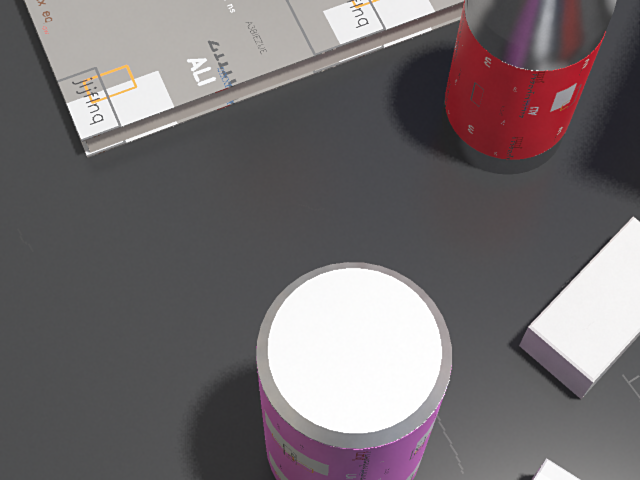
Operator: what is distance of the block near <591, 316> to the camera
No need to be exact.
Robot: 20 in
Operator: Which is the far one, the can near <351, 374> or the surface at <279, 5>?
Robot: The surface at <279, 5>
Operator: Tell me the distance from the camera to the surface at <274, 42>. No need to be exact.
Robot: 23 in
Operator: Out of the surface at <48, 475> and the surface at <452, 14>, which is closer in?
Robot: The surface at <48, 475>
